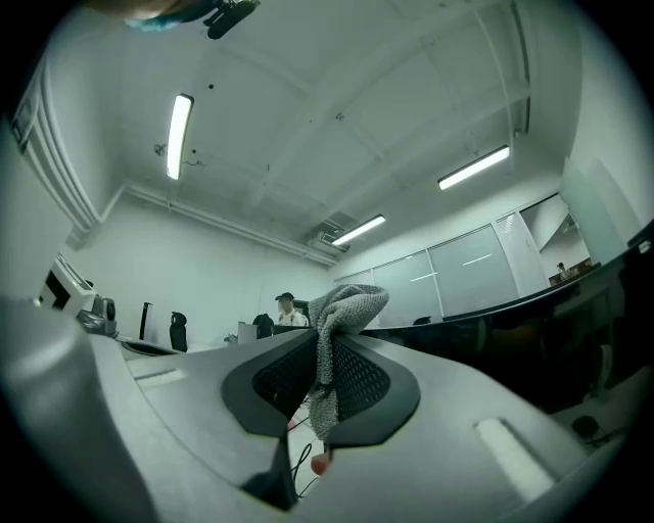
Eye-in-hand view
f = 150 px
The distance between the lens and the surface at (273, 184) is 2.640m.
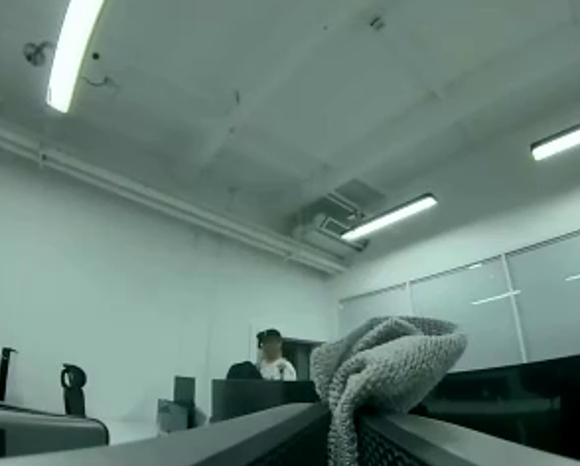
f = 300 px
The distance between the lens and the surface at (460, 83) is 2.349m.
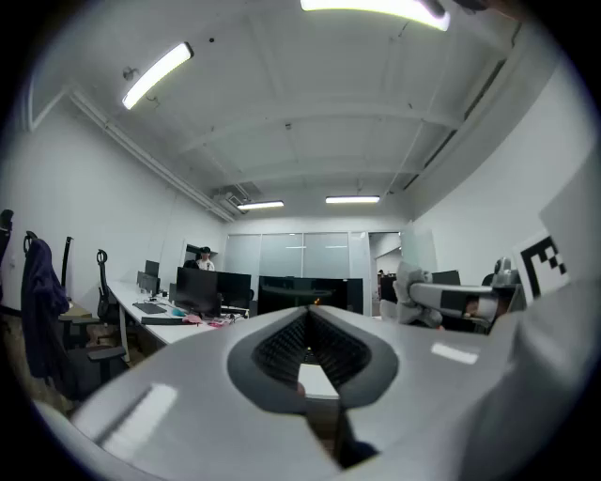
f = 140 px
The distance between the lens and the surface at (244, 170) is 3.149m.
